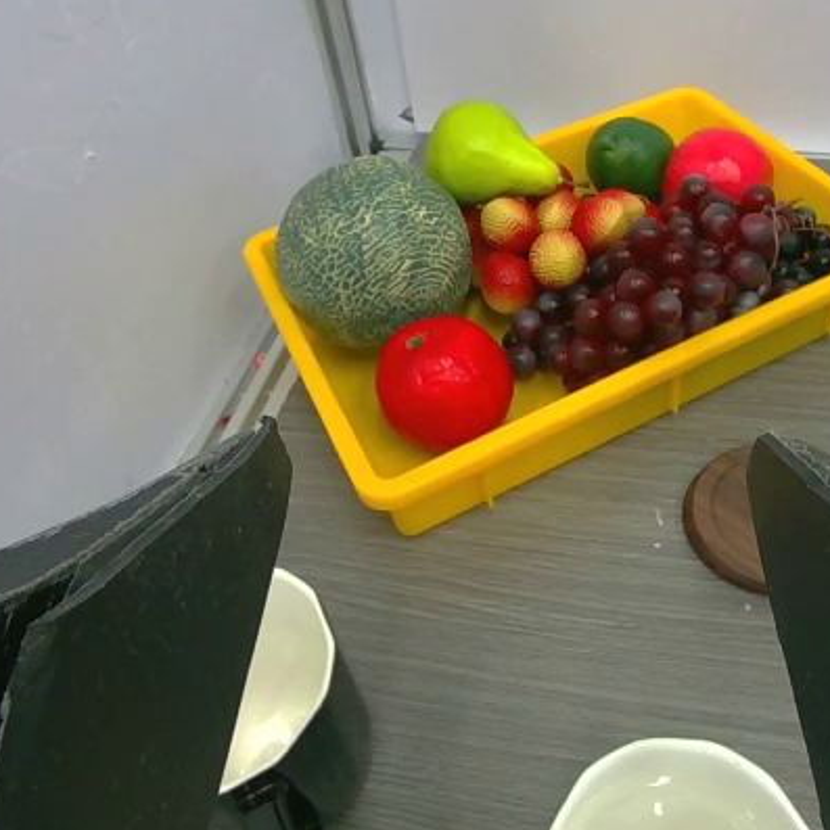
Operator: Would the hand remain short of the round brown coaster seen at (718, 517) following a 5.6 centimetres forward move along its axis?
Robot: yes
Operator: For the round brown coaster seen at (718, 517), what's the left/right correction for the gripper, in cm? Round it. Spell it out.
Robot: right ten centimetres
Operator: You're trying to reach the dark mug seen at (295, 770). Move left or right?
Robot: left
